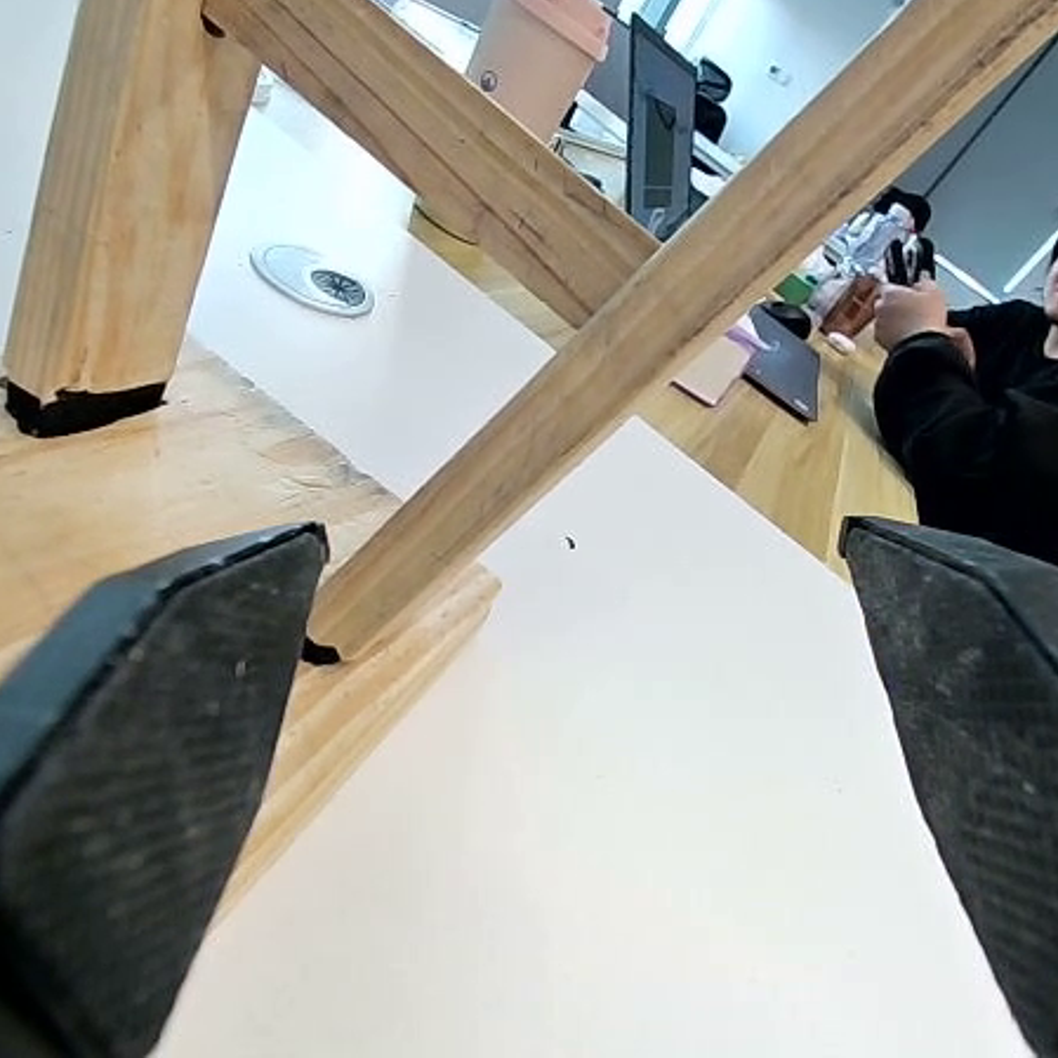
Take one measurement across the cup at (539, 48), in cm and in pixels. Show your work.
Actual size: about 7.9 cm
Opposite edges: (487, 16), (587, 79)
Size in the image = sqrt((587 - 487)^2 + (79 - 16)^2) = 118 px
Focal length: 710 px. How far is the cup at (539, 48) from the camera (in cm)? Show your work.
Distance = focal length * actual size / size in the image = 710 * 7.9 / 118 = 47.5 cm
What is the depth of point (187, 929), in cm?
7.0
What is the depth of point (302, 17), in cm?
14.7
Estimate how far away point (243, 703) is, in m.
0.079
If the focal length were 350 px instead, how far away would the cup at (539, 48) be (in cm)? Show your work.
Distance = focal length * actual size / size in the image = 350 * 7.9 / 118 = 23.4 cm
